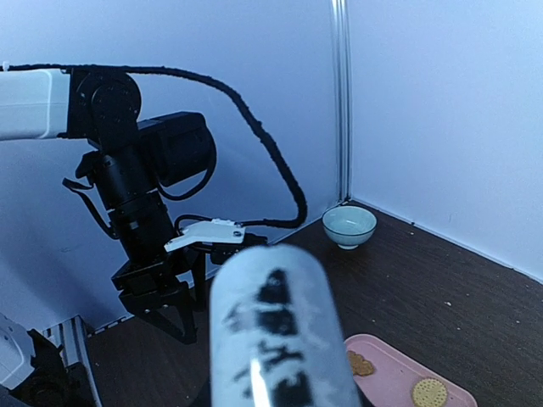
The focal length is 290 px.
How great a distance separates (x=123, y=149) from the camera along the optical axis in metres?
0.228

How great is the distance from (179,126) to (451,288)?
50.5 cm

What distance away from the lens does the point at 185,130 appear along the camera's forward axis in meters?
0.275

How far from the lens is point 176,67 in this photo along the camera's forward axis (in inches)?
16.44

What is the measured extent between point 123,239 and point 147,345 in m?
0.253

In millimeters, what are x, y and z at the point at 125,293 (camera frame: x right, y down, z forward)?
(-138, 85, 231)

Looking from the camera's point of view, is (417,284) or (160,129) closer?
(160,129)

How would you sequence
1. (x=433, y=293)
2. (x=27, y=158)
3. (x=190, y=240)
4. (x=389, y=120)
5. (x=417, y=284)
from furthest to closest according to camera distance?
(x=389, y=120), (x=417, y=284), (x=433, y=293), (x=27, y=158), (x=190, y=240)

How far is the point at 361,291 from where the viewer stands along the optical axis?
18.58 inches

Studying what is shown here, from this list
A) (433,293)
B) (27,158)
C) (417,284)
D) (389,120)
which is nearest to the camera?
(27,158)

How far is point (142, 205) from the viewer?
0.794 feet

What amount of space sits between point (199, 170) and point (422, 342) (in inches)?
15.36

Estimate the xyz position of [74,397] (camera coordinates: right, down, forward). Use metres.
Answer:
(-0.273, 0.265, 0.259)

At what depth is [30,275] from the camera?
1.181 feet

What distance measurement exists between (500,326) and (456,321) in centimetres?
8.4

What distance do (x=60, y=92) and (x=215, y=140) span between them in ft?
1.161

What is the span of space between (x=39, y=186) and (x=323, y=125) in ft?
2.007

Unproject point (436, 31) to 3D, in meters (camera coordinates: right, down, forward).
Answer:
(0.319, -0.337, 0.440)

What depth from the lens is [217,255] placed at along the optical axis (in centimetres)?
26.1

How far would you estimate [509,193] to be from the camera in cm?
43.7

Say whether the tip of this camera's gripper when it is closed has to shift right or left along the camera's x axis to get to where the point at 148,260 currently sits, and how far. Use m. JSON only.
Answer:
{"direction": "left", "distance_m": 0.118}

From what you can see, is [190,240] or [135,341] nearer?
[190,240]

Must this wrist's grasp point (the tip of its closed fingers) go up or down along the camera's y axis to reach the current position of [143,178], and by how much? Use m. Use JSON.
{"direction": "up", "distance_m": 0.076}

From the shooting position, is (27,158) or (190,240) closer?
(190,240)

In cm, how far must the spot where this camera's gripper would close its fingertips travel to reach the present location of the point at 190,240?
17.8

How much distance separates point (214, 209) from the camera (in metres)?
0.557

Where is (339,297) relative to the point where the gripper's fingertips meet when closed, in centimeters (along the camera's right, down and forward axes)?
(10.7, 10.8, 37.2)
